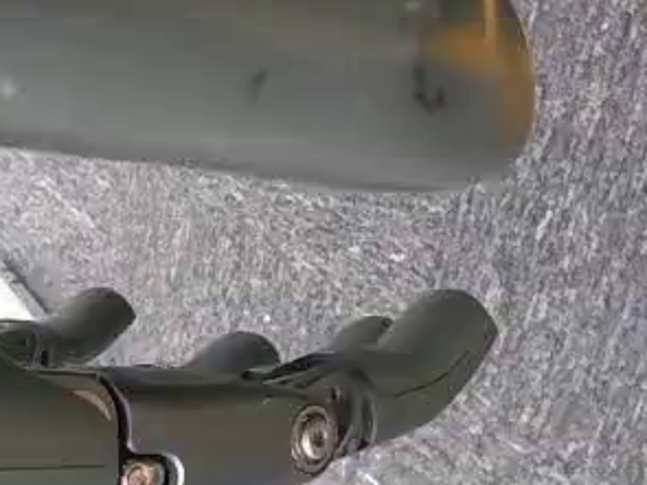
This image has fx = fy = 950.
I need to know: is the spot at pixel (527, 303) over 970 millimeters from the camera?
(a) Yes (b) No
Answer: (b) No
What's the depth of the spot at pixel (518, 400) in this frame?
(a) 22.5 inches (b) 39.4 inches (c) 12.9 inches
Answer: (a) 22.5 inches
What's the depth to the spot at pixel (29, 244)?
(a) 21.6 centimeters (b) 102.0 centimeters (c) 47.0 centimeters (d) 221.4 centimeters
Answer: (b) 102.0 centimeters
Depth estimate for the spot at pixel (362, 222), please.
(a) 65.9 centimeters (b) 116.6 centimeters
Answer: (a) 65.9 centimeters
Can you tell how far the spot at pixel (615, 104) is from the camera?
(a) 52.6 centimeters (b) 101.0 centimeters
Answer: (a) 52.6 centimeters
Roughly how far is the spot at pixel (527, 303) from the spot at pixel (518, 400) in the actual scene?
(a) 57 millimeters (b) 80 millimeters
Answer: (a) 57 millimeters
